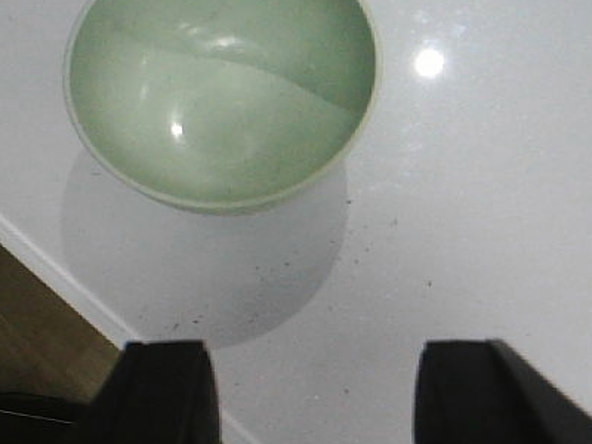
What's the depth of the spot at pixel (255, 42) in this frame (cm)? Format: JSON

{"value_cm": 35.8}

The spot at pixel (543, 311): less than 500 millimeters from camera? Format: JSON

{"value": true}

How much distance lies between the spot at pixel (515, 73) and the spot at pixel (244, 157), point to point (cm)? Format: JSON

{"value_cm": 14.7}

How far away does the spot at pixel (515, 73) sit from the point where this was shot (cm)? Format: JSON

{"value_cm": 37.3}

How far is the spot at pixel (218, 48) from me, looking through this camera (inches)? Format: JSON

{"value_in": 14.2}

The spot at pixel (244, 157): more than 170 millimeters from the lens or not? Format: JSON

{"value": true}

